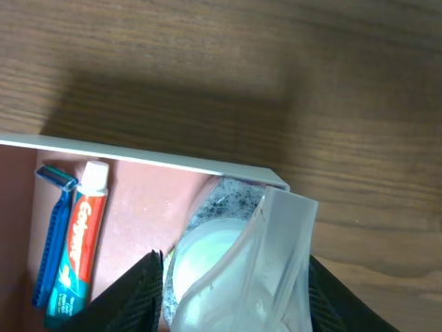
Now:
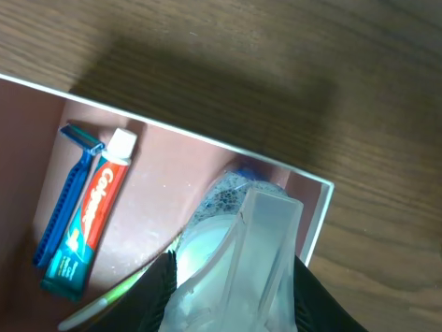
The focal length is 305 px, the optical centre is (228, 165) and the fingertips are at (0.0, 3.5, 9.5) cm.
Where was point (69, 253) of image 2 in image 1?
[64, 290]
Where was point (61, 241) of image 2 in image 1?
[55, 279]
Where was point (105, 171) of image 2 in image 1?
[82, 205]
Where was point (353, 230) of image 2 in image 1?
[345, 223]
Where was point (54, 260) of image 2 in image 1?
[52, 298]
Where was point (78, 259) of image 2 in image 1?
[74, 294]
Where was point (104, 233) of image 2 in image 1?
[95, 265]
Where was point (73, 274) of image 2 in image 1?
[72, 309]
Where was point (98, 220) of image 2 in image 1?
[85, 253]
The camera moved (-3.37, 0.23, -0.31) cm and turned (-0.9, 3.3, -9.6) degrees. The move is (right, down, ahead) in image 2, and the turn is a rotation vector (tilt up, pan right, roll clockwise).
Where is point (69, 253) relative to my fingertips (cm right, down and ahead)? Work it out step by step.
Match in image 1: (64, 290)
Lens distortion: small
With the camera's turn undone = (64, 290) rotated by (0.9, -3.3, 9.6) degrees = (23, 257)
Disparity in x = 23 − 69 = -46 px
Pixels from centre = 23 − 228 = -205 px
Depth = (focal length × move right − pixels from centre × move ahead) / disparity = (305 × (-3.37) − (-205) × (-0.31)) / (-46) = (-1027.85 − 63.55) / (-46) = -1091.4 / (-46) = 23.7 cm
Right of the camera ≈ -12.5 cm
Down from the camera ≈ 6.9 cm
From the fingertips = (right, down, depth) − fingertips = (-12.5, 6.9, 23.7) − (0.0, 3.5, 9.5) = (-12.5, 3.4, 14.2) cm
Between the fingers? no
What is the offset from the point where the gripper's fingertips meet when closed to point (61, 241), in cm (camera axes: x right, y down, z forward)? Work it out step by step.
Match in image 1: (55, 279)
Lens distortion: small
With the camera's turn undone = (55, 279) rotated by (0.9, -3.3, 9.6) degrees = (15, 245)
Disparity in x = 15 − 61 = -46 px
Pixels from centre = 15 − 228 = -213 px
Depth = (focal length × move right − pixels from centre × move ahead) / disparity = (305 × (-3.37) − (-213) × (-0.31)) / (-46) = (-1027.85 − 66.03) / (-46) = -1093.88 / (-46) = 23.8 cm
Right of the camera = (x − centre x) × depth / focal length = (61 − 228) × 23.8 / 305 = -13.0 cm
Down from the camera = (y − centre y) × depth / focal length = (241 − 165) × 23.8 / 305 = 5.9 cm
From the fingertips = (right, down, depth) − fingertips = (-13.0, 5.9, 23.8) − (0.0, 3.5, 9.5) = (-13.0, 2.4, 14.3) cm
Between the fingers? no
